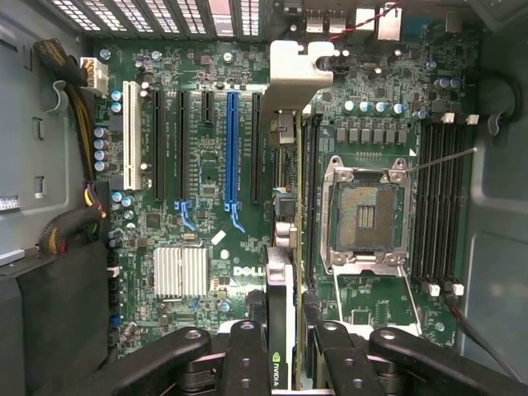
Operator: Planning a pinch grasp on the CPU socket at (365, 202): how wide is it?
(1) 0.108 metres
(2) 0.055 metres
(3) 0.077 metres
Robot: (3)
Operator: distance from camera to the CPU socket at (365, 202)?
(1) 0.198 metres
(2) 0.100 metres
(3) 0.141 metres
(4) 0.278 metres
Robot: (4)
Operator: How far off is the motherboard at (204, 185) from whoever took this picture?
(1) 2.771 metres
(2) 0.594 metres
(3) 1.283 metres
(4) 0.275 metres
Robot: (4)
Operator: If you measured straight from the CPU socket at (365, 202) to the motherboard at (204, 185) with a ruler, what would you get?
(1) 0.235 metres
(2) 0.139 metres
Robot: (2)
